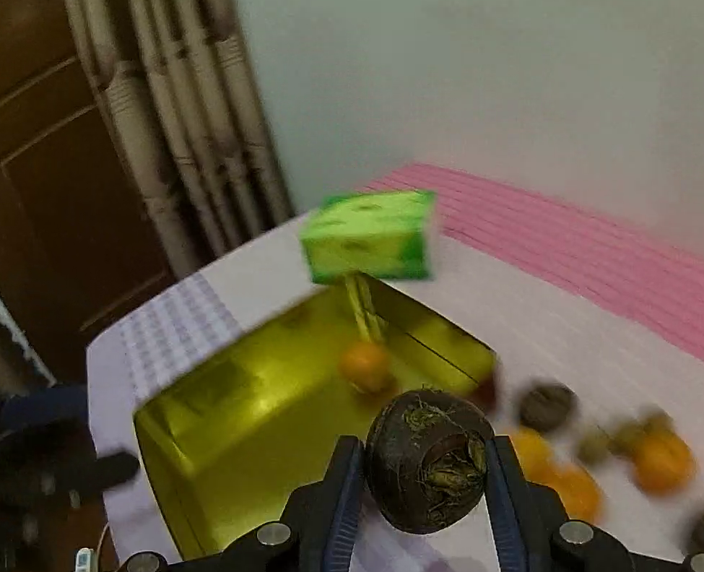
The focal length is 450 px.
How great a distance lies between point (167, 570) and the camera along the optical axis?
0.07 m

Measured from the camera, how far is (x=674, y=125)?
0.33 meters

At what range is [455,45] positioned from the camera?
20.92 inches

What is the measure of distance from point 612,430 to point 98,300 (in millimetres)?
1447

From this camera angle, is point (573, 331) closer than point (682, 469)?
No

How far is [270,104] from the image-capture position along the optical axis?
3.765 feet

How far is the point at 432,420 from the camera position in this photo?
11.3cm

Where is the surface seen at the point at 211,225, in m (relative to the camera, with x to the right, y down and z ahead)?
(-0.408, -0.178, 1.239)

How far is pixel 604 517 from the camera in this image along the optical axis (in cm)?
20.1

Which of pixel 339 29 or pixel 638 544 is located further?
pixel 339 29

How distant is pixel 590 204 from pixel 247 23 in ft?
3.36

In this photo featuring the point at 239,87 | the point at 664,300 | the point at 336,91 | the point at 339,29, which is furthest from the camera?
the point at 239,87

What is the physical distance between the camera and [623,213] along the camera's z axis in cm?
43.2

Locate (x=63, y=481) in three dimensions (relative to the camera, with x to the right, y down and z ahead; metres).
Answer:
(-0.120, 0.072, 0.138)

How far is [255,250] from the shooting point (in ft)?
1.94

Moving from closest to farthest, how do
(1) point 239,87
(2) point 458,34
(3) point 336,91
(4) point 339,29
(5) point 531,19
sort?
(5) point 531,19 → (2) point 458,34 → (4) point 339,29 → (3) point 336,91 → (1) point 239,87

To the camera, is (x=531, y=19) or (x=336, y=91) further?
(x=336, y=91)

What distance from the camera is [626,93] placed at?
361mm

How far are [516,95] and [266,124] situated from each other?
0.89 metres

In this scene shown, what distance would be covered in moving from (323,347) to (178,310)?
22.7 centimetres

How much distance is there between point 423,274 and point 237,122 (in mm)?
971

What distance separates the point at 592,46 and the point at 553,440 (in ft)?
1.29

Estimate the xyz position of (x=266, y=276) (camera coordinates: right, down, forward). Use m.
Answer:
(-0.102, -0.012, 0.524)
